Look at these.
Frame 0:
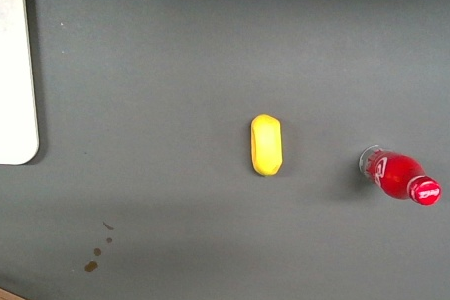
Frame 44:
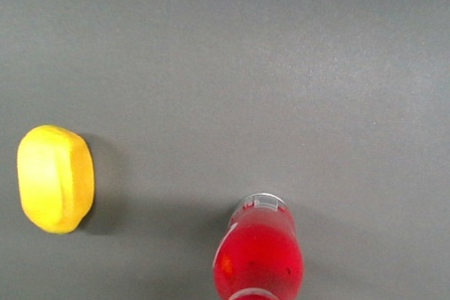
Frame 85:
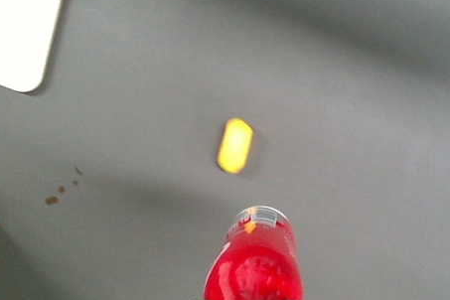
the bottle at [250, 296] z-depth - 148 mm
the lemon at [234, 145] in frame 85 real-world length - 83 mm
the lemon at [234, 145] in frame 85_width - 45 mm
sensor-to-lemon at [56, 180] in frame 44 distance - 267 mm
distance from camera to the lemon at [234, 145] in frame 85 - 573 mm
